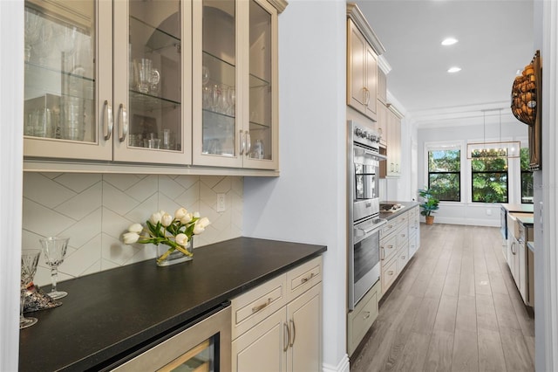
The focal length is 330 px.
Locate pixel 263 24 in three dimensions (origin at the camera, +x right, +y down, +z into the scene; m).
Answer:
(-0.09, -1.00, 2.05)

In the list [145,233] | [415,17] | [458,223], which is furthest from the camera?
[458,223]

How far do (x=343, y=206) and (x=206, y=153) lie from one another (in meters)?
0.97

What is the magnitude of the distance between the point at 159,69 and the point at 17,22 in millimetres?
760

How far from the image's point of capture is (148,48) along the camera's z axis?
133 centimetres

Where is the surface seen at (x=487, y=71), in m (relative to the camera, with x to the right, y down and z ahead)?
(3.19, -1.75, 5.05)

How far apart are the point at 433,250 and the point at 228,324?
224 inches

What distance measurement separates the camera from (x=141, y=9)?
4.25 ft

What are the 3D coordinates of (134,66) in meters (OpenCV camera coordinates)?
(-0.56, -0.46, 1.28)

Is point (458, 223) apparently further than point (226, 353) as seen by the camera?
Yes

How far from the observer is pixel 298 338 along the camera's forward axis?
174 centimetres

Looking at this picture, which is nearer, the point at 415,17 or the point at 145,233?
the point at 145,233

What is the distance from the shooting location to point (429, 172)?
9.53m

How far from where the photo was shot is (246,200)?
7.64 ft

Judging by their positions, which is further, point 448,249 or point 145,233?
point 448,249

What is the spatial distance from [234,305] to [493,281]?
4204mm

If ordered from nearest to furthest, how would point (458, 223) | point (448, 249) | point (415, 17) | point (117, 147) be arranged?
point (117, 147) < point (415, 17) < point (448, 249) < point (458, 223)

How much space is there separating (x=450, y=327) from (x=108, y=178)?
9.81 feet

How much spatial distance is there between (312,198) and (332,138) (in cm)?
39

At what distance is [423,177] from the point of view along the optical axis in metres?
9.54

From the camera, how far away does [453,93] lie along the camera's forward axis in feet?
20.9

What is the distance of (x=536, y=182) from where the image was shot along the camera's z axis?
150 cm

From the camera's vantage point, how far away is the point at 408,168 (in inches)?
301
